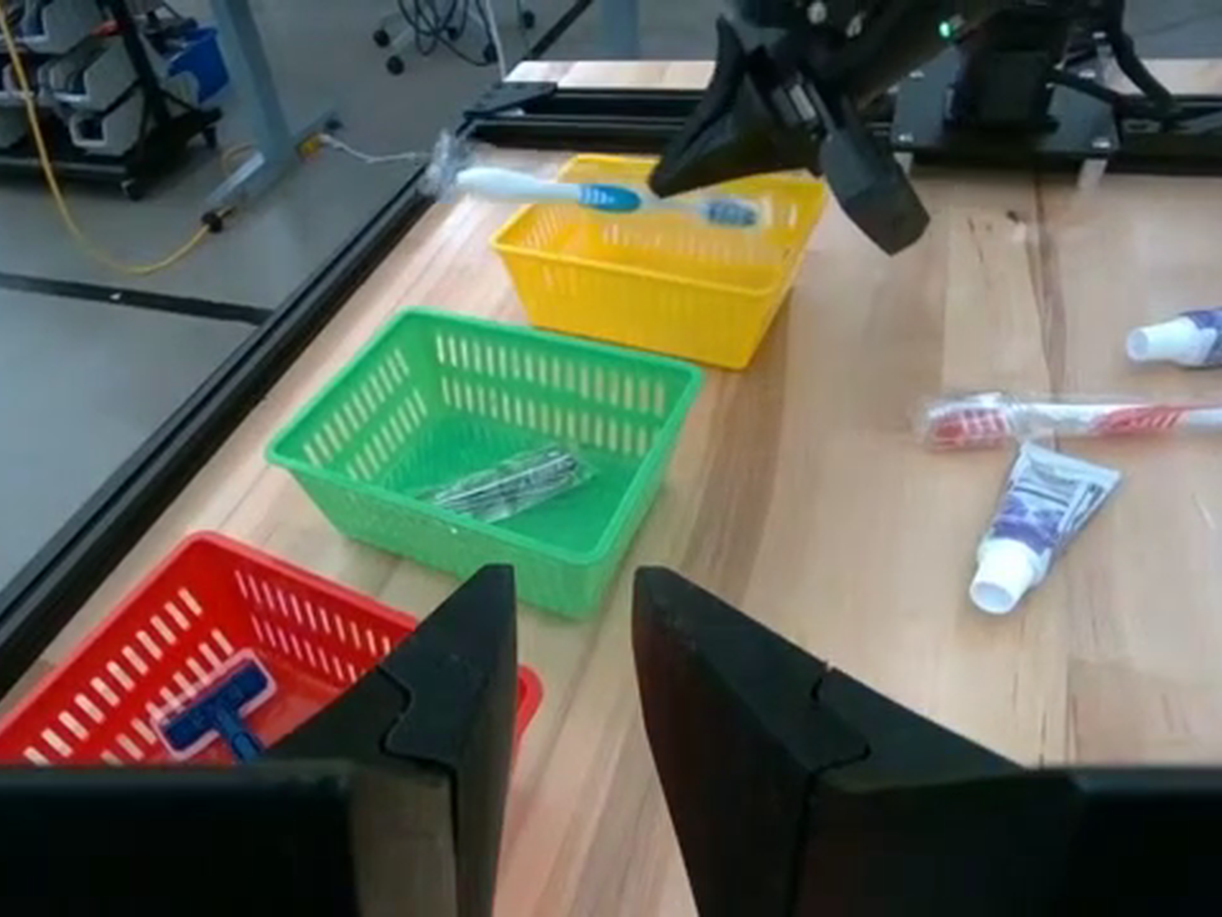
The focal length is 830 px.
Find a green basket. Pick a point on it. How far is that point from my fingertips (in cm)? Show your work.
Where the fingertips would meet: pixel (579, 610), depth ≈ 11.0 cm
Green basket: pixel (449, 411), depth ≈ 41.7 cm
Ahead = object depth − fingertip depth = 41.7 − 11.0 = 30.7 cm
Right of the fingertips ≈ -3.7 cm
Down from the fingertips ≈ -4.7 cm
Straight-line distance = √(ahead² + right² + down²) = √(30.7² + (-3.7)² + (-4.7)²) = 31.3 cm
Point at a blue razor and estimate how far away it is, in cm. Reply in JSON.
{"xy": [220, 727], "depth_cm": 29.9}
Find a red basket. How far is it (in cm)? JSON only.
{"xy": [169, 689], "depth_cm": 30.4}
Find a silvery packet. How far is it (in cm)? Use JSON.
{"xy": [510, 480], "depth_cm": 36.7}
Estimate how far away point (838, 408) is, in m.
0.391
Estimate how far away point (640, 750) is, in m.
0.284
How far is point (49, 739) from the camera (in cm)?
27.0
